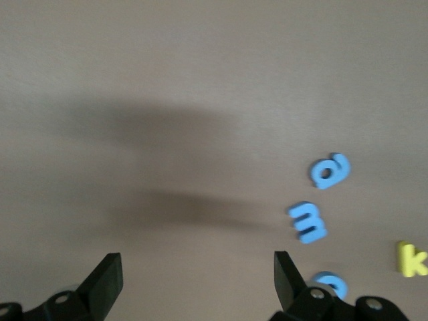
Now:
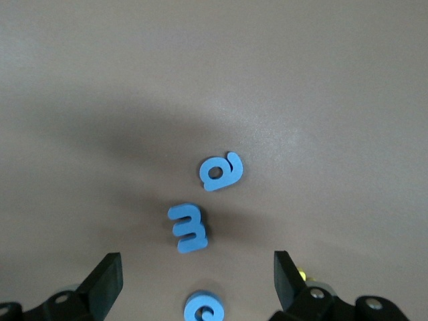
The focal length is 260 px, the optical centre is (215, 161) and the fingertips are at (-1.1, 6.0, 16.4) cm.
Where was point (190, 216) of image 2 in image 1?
[310, 212]
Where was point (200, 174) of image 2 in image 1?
[313, 175]
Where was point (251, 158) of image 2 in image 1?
[354, 156]
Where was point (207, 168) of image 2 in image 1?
[318, 170]
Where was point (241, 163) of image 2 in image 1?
[347, 162]
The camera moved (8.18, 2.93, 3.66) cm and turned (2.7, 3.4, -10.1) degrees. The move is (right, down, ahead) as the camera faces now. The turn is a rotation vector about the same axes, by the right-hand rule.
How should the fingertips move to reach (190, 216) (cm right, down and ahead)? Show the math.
Match in image 1: (310, 212)
Lens distortion: small
Corrected for the turn = (310, 212) rotated by (-2.7, -3.4, 10.1) degrees = (283, 238)
Parallax in x = 283 − 190 = 93 px
Pixels from centre = 283 − 215 = 68 px
Depth = (focal length × move right − pixels from centre × move ahead) ÷ parallax = (260 × 8.18 − 68 × 3.66) ÷ 93 = (2126.8 − 248.88) ÷ 93 = 1877.92 ÷ 93 = 20.2 cm
Right of the camera = (x − centre x) × depth ÷ focal length = (190 − 215) × 20.2 ÷ 260 = -1.9 cm
Down from the camera = (y − centre y) × depth ÷ focal length = (216 − 161) × 20.2 ÷ 260 = 4.3 cm
Offset = (right, down, depth) − fingertips = (-1.9, 4.3, 20.2) − (-1.1, 6.0, 16.4) = (-0.8, -1.7, 3.8) cm
Between the fingers? no
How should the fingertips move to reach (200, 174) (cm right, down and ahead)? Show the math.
Match in image 1: (313, 175)
Lens distortion: small
Corrected for the turn = (313, 175) rotated by (-2.7, -3.4, 10.1) degrees = (291, 202)
Parallax in x = 291 − 200 = 91 px
Pixels from centre = 291 − 215 = 76 px
Depth = (focal length × move right − pixels from centre × move ahead) ÷ parallax = (260 × 8.18 − 76 × 3.66) ÷ 91 = (2126.8 − 278.16) ÷ 91 = 1848.64 ÷ 91 = 20.3 cm
Right of the camera = (x − centre x) × depth ÷ focal length = (200 − 215) × 20.3 ÷ 260 = -1.2 cm
Down from the camera = (y − centre y) × depth ÷ focal length = (174 − 161) × 20.3 ÷ 260 = 1.0 cm
Offset = (right, down, depth) − fingertips = (-1.2, 1.0, 20.3) − (-1.1, 6.0, 16.4) = (-0.1, -5.0, 3.9) cm
Between the fingers? no
